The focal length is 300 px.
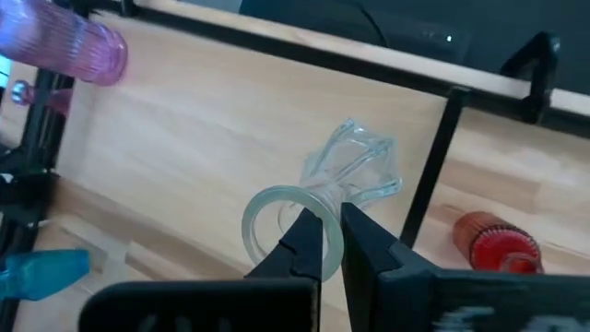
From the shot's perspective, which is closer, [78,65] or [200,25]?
[78,65]

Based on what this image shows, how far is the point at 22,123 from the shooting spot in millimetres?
589

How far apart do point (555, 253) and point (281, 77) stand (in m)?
0.36

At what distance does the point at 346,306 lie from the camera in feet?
0.85

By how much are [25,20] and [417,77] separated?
1.282 feet

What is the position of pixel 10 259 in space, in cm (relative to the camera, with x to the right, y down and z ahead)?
(-46.1, 14.7, 47.0)

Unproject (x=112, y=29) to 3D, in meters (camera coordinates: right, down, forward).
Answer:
(-0.212, -0.153, 0.331)

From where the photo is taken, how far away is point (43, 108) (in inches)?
22.23

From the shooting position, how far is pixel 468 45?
0.67 metres

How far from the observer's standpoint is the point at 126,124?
0.33 m

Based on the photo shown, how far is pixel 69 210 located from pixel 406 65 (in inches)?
25.13

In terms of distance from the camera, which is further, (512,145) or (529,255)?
(512,145)

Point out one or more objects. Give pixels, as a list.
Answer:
- clear vase (361,167)

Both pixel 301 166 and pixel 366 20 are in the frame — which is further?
pixel 366 20

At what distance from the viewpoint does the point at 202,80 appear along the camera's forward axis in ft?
0.99

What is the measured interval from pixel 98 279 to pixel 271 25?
536 millimetres

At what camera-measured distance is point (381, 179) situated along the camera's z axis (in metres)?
0.24

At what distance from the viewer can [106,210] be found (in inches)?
21.02
